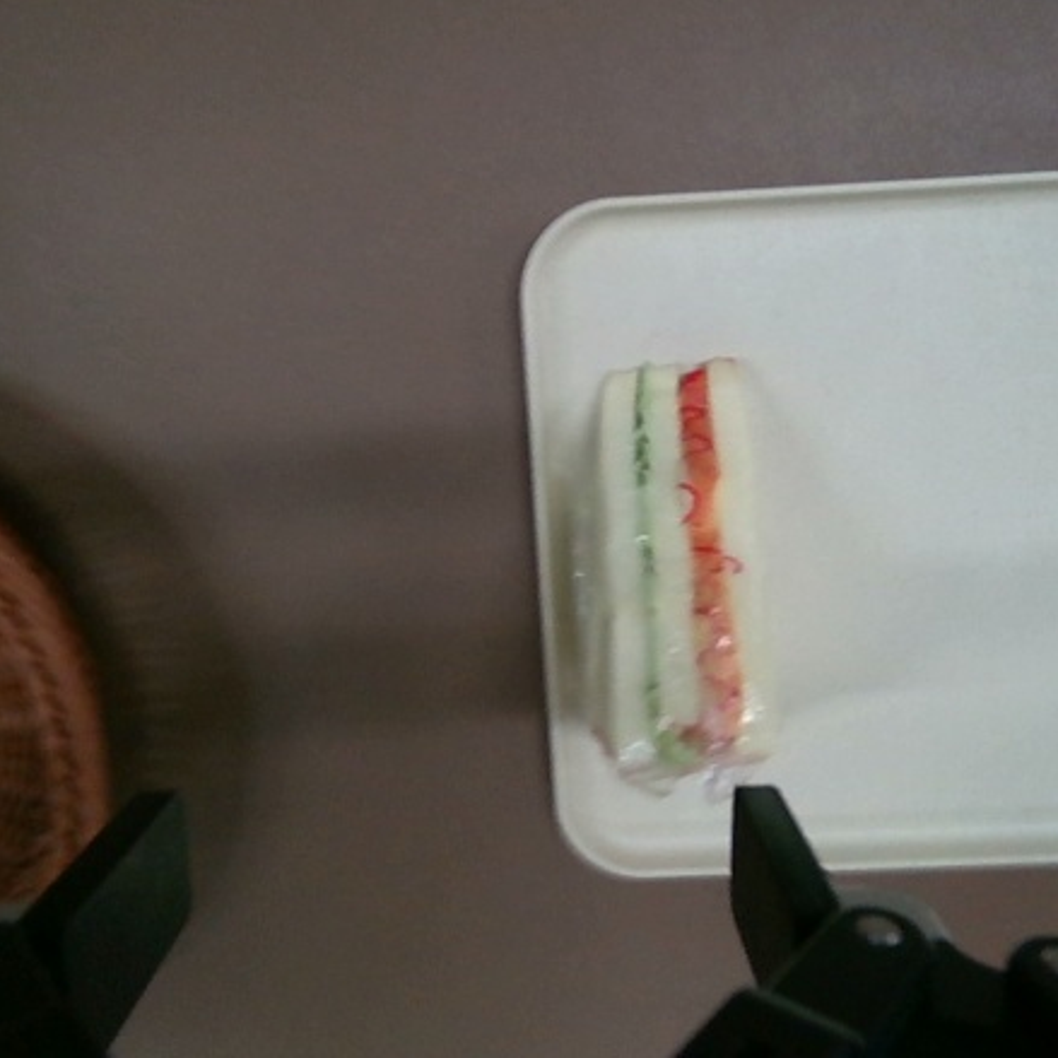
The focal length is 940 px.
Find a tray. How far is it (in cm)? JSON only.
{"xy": [1044, 389], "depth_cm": 34.7}
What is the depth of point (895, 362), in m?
0.348
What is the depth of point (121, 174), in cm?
34.7
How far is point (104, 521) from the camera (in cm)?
37.3
